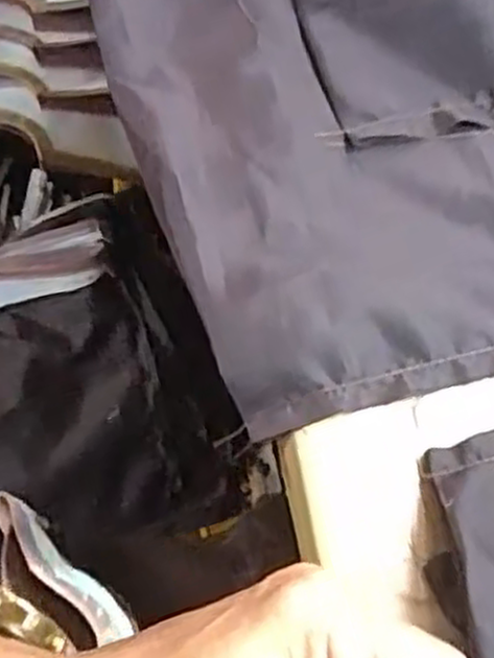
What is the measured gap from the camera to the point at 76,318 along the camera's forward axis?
2.849 ft

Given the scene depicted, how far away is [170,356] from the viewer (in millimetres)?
839

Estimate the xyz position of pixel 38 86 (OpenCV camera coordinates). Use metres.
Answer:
(-0.208, -0.245, 0.796)

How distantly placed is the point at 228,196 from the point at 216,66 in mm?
93

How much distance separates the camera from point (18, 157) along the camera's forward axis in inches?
41.99

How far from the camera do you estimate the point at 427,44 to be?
1.331ft

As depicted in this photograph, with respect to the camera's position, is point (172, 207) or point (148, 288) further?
point (148, 288)

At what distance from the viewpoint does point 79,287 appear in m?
0.865

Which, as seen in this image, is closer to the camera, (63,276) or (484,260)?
(484,260)

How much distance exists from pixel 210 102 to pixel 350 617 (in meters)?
0.298

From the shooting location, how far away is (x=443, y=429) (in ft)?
1.096

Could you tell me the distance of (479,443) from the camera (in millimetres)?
322

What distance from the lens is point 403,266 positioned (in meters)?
0.360

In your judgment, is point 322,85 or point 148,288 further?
point 148,288

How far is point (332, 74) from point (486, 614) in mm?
283

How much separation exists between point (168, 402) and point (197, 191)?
0.468m

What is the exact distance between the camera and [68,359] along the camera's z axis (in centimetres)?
86.8

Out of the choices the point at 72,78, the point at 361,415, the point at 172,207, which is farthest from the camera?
the point at 72,78

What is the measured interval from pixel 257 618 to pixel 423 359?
17.9 cm

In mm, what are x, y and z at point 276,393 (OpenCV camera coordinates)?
(13, 27, 342)

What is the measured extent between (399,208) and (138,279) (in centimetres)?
51.1

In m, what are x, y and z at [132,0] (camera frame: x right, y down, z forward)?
(-0.063, -0.180, 0.425)

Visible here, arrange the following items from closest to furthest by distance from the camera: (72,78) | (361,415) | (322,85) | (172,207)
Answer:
1. (361,415)
2. (172,207)
3. (322,85)
4. (72,78)
